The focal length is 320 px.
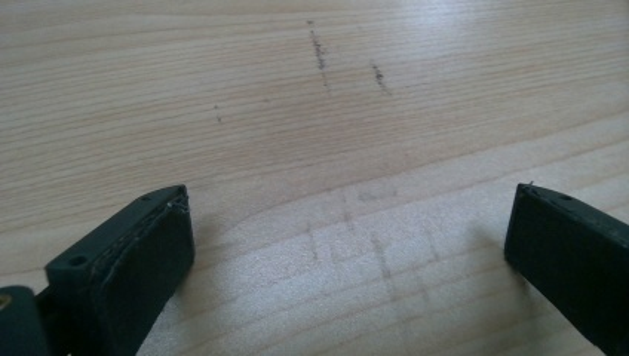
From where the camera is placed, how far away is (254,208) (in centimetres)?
10.3

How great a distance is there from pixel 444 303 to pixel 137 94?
0.130m

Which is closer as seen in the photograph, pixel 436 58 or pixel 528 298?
pixel 528 298

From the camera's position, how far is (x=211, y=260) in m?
0.096

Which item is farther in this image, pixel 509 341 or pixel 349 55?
pixel 349 55

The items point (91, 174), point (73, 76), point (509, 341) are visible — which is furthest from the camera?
point (73, 76)

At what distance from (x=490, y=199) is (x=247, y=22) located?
4.78 inches

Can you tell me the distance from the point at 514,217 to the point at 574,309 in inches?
0.92

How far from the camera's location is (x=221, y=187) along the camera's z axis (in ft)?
0.350

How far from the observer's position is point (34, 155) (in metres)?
0.113

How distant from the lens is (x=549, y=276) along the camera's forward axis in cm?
7.2

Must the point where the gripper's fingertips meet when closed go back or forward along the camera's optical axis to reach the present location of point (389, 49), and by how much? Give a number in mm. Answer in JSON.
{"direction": "forward", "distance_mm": 20}

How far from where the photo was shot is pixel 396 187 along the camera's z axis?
0.106 metres

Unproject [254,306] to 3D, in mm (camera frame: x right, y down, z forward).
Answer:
(-17, 36, 90)

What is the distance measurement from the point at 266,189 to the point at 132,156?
0.050 meters

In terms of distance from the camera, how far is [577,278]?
6.5cm

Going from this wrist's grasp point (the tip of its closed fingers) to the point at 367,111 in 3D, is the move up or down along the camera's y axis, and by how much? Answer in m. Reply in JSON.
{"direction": "up", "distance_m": 0.032}

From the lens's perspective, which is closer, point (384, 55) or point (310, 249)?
point (310, 249)

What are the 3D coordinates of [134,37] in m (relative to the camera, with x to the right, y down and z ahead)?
(-0.079, -0.061, 0.139)

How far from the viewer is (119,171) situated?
0.361 ft

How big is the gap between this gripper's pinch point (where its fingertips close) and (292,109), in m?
0.038

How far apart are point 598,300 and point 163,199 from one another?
0.305 ft

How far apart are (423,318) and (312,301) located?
0.101ft

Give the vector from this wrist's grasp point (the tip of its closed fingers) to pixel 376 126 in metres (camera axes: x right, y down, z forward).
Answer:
(0.013, -0.026, 0.003)

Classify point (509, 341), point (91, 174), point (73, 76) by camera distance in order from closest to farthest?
point (509, 341), point (91, 174), point (73, 76)

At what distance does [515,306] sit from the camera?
3.50 inches

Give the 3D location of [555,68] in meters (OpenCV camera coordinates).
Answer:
(0.097, -0.044, 0.128)
